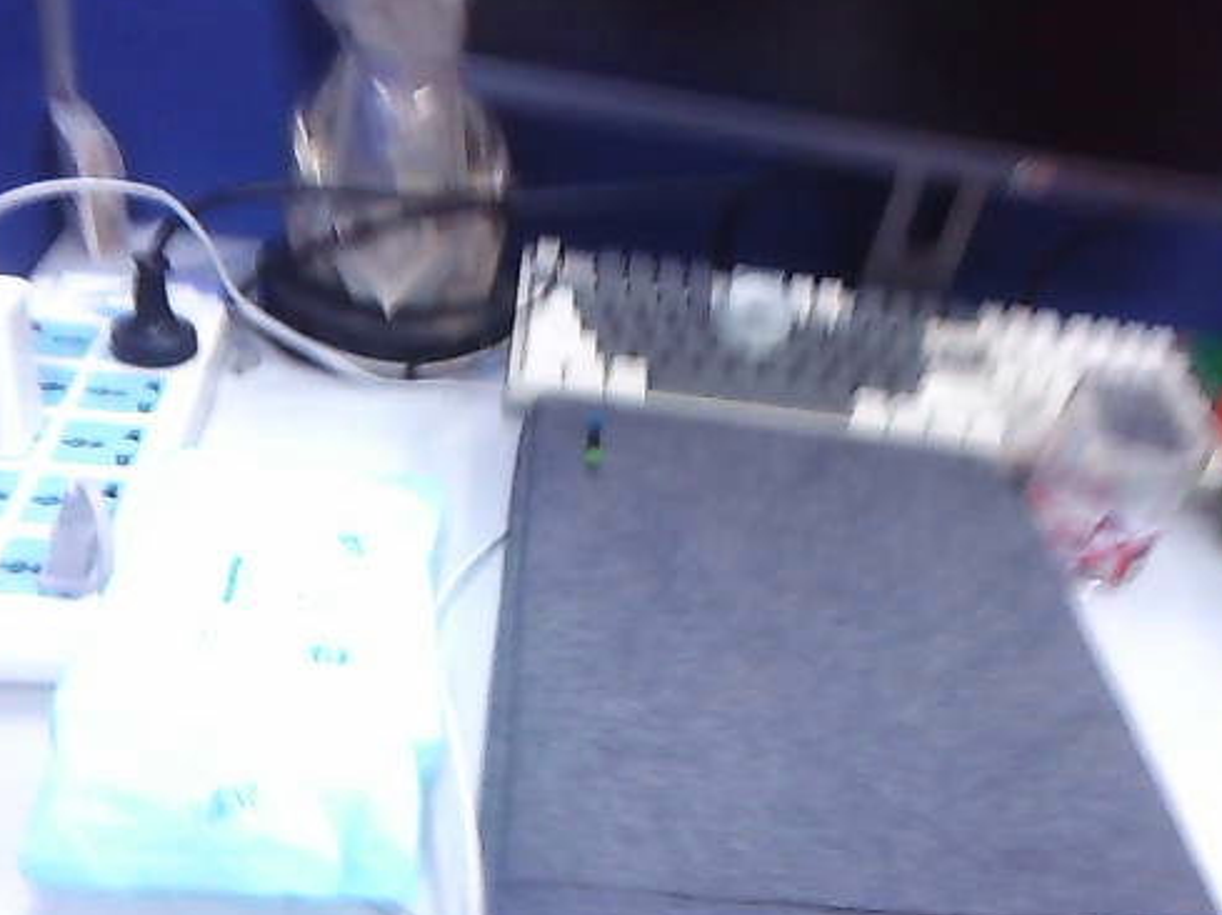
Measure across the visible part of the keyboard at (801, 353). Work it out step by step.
Real size: about 43.5 cm
Opposite edges: (519, 318), (1206, 403)
Size in the image = sqrt((1206 - 519)^2 + (403 - 318)^2) = 692 px
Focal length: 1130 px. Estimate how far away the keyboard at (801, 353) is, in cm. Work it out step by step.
Depth = focal length * real size / size in the image = 1130 * 43.5 / 692 = 71.0 cm
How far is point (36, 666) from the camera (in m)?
0.407
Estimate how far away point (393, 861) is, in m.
0.352
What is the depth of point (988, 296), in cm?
80.6
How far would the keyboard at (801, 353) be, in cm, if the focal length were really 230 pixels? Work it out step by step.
Depth = focal length * real size / size in the image = 230 * 43.5 / 692 = 14.5 cm
